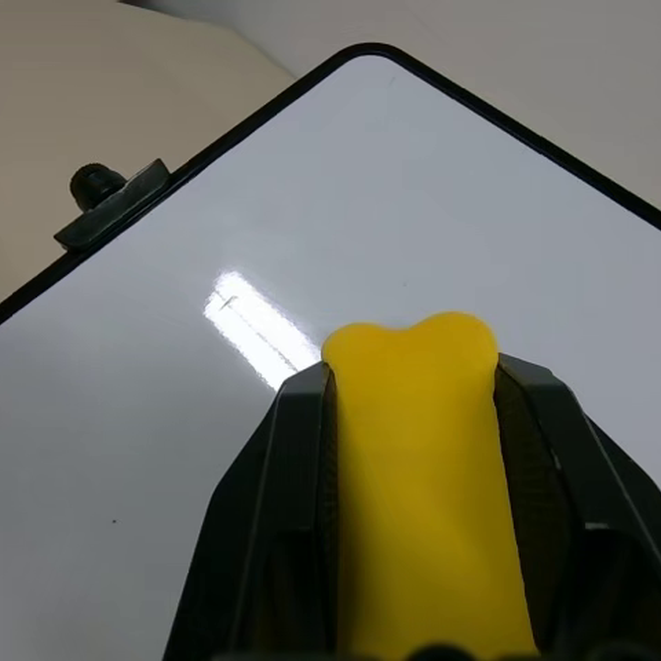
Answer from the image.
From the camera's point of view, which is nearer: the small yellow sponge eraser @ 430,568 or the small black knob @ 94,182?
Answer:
small yellow sponge eraser
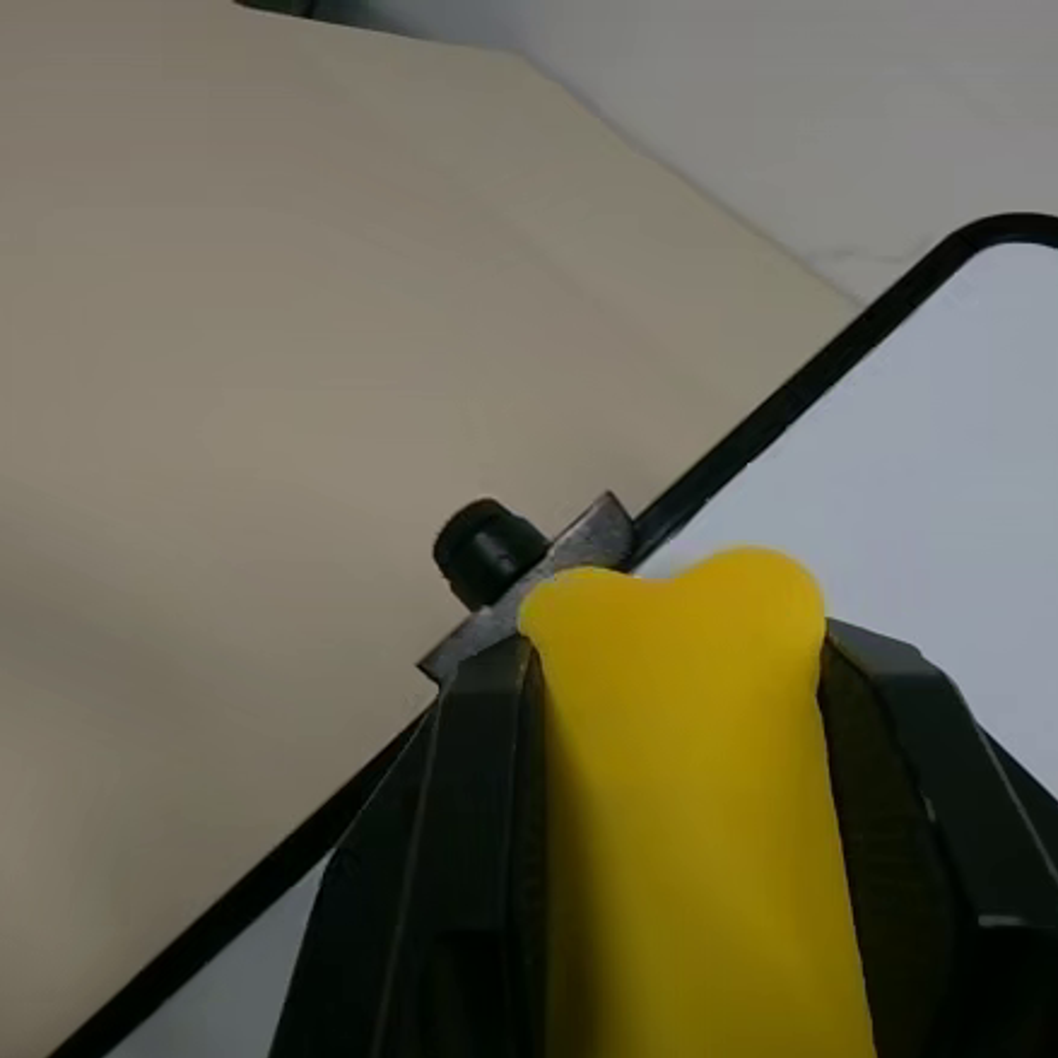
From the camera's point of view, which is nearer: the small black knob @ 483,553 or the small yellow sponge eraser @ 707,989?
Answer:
small yellow sponge eraser
